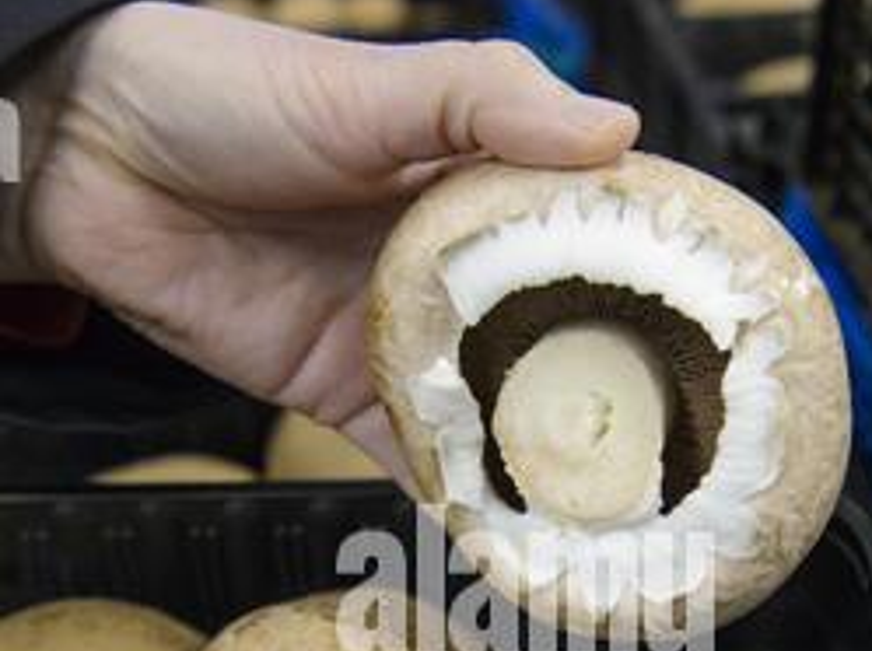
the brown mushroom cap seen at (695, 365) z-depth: 33.8 cm.
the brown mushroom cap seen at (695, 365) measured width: 7.4 cm.
